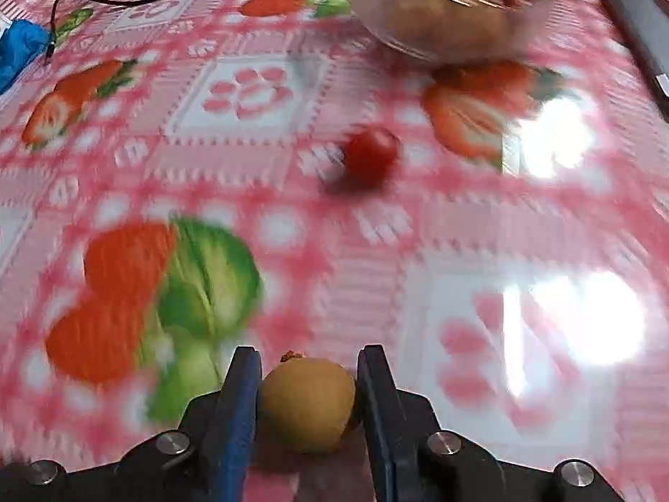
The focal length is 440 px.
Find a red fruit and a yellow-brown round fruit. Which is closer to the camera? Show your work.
Red fruit: at (370, 151), depth ≈ 15.6 cm
Yellow-brown round fruit: at (306, 397), depth ≈ 10.4 cm
Depths: 10.4 < 15.6
Answer: yellow-brown round fruit
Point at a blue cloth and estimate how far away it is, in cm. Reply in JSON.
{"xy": [24, 38], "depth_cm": 29.2}
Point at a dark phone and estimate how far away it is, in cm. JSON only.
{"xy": [645, 18], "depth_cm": 20.5}
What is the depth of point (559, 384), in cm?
11.5
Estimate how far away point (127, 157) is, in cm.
20.0
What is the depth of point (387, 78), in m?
0.204
